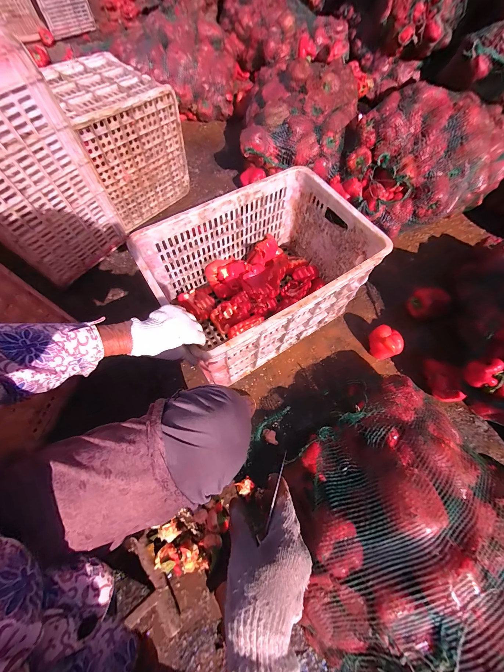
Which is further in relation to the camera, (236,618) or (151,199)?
(151,199)

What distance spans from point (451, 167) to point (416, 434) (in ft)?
2.823

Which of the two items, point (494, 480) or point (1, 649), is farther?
point (494, 480)

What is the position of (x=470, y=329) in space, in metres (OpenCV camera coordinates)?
(0.616, -0.018, 0.700)

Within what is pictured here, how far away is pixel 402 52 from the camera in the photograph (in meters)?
1.193

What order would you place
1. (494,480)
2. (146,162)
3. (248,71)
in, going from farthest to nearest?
1. (248,71)
2. (146,162)
3. (494,480)

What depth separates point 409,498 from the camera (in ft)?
1.387

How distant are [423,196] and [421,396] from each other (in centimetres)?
66.2

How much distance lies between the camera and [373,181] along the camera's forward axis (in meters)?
0.890

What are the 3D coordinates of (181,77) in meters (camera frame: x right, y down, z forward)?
(-0.314, -1.154, 1.106)

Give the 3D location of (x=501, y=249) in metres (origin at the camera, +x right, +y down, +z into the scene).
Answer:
(0.763, -0.266, 0.758)

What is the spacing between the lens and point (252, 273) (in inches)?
28.57

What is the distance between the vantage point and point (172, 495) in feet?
0.771

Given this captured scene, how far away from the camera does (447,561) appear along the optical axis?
37.8cm

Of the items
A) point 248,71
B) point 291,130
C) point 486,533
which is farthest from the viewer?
point 248,71

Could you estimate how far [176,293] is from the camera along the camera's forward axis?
2.542ft

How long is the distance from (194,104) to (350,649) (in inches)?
72.01

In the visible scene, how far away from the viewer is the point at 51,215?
65.8 centimetres

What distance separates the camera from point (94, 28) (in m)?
1.562

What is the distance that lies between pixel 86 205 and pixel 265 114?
2.371ft

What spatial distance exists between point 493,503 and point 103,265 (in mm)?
1177

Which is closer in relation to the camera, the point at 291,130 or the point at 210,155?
the point at 291,130

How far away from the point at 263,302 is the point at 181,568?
67.4 centimetres
